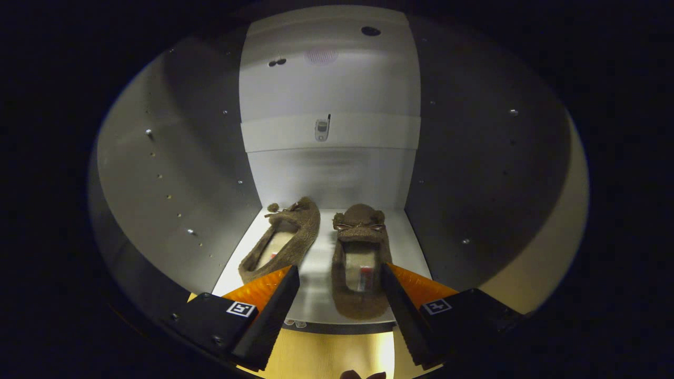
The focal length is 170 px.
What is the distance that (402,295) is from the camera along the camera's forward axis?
89mm

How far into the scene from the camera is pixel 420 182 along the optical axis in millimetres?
294

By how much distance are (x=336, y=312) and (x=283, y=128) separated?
0.364 metres

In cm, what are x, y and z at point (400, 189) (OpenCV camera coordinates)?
(13.2, -1.7, 36.2)

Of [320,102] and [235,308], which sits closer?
[235,308]

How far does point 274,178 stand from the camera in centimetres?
36.5

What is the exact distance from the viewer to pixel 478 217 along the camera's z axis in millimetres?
138

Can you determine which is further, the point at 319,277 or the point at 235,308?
the point at 319,277

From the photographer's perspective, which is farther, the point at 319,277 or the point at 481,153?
the point at 319,277

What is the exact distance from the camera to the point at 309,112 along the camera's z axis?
278 millimetres

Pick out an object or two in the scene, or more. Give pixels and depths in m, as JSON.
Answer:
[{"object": "open shoe cabinet", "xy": [316, 300], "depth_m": 0.201}]

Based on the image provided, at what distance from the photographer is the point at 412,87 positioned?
0.758 feet

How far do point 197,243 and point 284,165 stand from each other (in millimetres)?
244

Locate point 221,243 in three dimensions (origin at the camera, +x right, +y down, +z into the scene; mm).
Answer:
(-212, 96, 243)

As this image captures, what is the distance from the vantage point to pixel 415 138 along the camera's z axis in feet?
0.950

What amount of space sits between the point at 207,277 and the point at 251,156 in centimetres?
29.2

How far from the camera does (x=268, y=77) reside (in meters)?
0.230

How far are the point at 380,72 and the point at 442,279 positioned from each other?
39.8 centimetres
